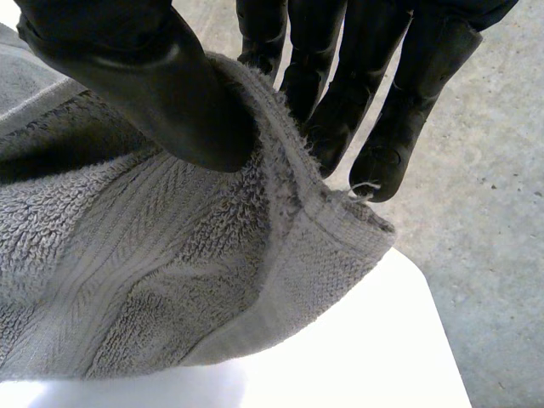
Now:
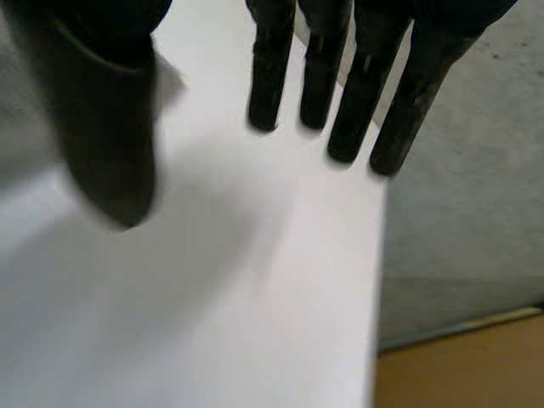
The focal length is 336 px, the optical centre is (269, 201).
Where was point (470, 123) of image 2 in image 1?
[493, 243]
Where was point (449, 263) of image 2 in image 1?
[525, 387]
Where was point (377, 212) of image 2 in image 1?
[446, 351]
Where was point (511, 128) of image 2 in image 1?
[532, 241]
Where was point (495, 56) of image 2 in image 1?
[493, 186]
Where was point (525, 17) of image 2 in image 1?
[506, 156]
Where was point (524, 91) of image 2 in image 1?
[530, 209]
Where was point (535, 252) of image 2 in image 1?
out of view
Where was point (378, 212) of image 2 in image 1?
[447, 350]
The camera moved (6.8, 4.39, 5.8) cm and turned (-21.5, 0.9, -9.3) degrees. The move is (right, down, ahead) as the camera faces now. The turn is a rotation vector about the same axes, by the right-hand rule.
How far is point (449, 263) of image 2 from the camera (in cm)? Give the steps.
In image 1: (525, 387)
Lens distortion: small
Corrected for the turn = (525, 387) rotated by (21.5, -0.9, 9.3) degrees = (464, 276)
Disparity in x = 464 − 449 = 15 px
Pixels from centre = 464 − 269 = 195 px
Depth = (focal length × move right − pixels from centre × move ahead) / disparity = (336 × 6.8 − 195 × 5.8) / 15 = (2284.8 − 1131) / 15 = 1153.8 / 15 = 76.9 cm
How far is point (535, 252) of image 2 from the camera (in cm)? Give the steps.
In image 1: out of view, so can't triangulate
Depth by eye ≈ 68.7 cm
